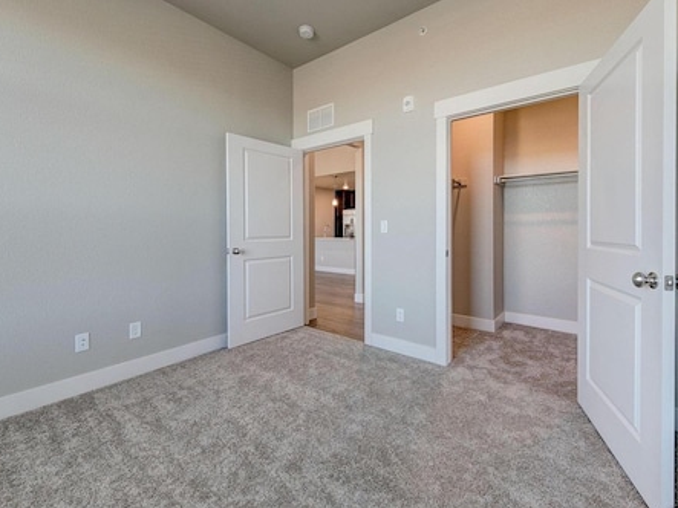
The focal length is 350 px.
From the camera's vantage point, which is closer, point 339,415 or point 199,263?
point 339,415

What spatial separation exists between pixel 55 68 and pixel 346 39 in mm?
2208

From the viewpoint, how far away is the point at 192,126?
2.97 metres

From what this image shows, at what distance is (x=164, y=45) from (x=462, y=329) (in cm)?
374

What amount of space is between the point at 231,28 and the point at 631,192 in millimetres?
3221

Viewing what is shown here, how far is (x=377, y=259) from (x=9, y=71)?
8.88 ft

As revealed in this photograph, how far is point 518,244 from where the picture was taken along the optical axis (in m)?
3.84

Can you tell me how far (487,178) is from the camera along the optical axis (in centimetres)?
362

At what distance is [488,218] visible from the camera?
11.8 feet

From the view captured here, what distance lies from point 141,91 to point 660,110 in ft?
10.1

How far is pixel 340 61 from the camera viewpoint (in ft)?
11.0

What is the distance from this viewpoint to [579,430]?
1743 mm

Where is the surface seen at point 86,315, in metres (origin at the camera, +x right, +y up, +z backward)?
(-1.70, -0.42, -2.43)

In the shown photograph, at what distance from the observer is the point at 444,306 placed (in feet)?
8.82

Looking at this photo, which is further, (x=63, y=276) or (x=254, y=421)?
(x=63, y=276)

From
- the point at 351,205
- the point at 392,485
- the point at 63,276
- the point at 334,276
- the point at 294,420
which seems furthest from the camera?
the point at 351,205

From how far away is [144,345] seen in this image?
2.72 meters

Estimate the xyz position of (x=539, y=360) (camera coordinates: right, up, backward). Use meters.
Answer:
(1.64, -0.87, -2.73)

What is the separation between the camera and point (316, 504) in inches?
52.6

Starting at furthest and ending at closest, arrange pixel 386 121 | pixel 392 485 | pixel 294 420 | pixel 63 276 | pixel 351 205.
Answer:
pixel 351 205, pixel 386 121, pixel 63 276, pixel 294 420, pixel 392 485

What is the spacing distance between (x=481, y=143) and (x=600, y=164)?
2139 mm

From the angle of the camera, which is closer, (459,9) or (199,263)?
(459,9)

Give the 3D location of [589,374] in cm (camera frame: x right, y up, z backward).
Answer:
(140, -67, -185)
